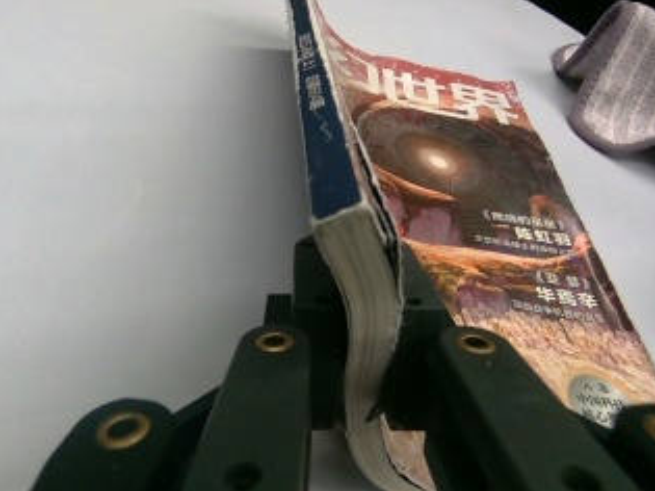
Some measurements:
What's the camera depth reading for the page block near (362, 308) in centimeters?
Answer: 7.2 cm
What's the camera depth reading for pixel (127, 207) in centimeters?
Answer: 15.2 cm
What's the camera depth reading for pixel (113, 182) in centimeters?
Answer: 15.8 cm
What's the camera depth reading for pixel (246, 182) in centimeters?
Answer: 18.0 cm
